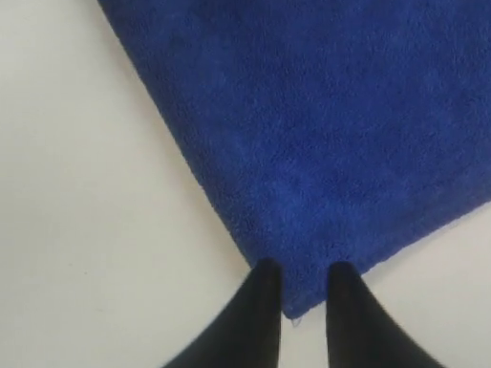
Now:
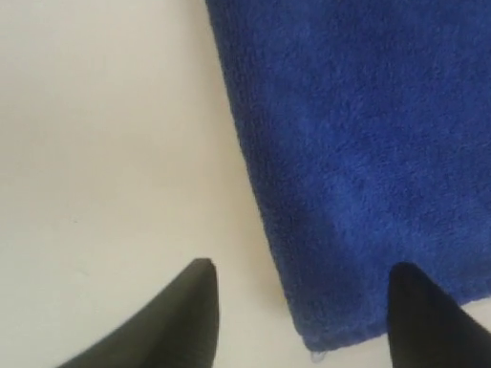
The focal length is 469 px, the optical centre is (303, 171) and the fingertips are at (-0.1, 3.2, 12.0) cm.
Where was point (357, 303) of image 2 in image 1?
[313, 270]
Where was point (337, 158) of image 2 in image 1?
[272, 166]
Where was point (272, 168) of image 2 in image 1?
[223, 187]
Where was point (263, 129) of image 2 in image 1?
[208, 160]
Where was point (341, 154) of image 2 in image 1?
[275, 163]
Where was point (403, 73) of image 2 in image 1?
[305, 89]
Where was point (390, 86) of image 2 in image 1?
[298, 102]
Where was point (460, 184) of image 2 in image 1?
[373, 160]
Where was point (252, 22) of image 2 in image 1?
[179, 84]
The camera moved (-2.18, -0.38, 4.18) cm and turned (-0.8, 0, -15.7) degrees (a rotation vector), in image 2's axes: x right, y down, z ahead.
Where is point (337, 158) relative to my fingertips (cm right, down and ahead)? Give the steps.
Match in image 1: (272, 166)
Lens distortion: small
Corrected for the turn = (272, 166) rotated by (0.8, 0, 15.7) degrees = (275, 151)
Parallax in x = 275 - 337 = -62 px
Pixels from centre = 275 - 303 = -28 px
Depth = (focal length * move right - pixels from centre * move ahead) / parallax = (469 * (-2.18) - (-28) * 4.18) / (-62) = (-1022.42 - (-117.04)) / (-62) = -905.38 / (-62) = 14.6 cm
Right of the camera = (x - centre x) * depth / focal length = (337 - 303) * 14.6 / 469 = 1.1 cm
Down from the camera = (y - centre y) * depth / focal length = (158 - 171) * 14.6 / 469 = -0.4 cm
From the fingertips = (right, down, depth) - fingertips = (1.1, -0.4, 14.6) - (-0.1, 3.2, 12.0) = (1.2, -3.6, 2.6) cm
If I closed now, would that point be between the fingertips? no
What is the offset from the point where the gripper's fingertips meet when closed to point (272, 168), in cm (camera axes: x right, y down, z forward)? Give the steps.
Match in image 1: (223, 187)
Lens distortion: small
Corrected for the turn = (223, 187) rotated by (0.8, 0, 15.7) degrees = (223, 158)
Parallax in x = 223 - 272 = -49 px
Pixels from centre = 223 - 303 = -80 px
Depth = (focal length * move right - pixels from centre * move ahead) / parallax = (469 * (-2.18) - (-80) * 4.18) / (-49) = (-1022.42 - (-334.4)) / (-49) = -688.02 / (-49) = 14.0 cm
Right of the camera = (x - centre x) * depth / focal length = (272 - 303) * 14.0 / 469 = -0.9 cm
Down from the camera = (y - centre y) * depth / focal length = (168 - 171) * 14.0 / 469 = -0.1 cm
From the fingertips = (right, down, depth) - fingertips = (-0.9, -0.1, 14.0) - (-0.1, 3.2, 12.0) = (-0.8, -3.3, 2.0) cm
If I closed now, would that point be between the fingertips? no
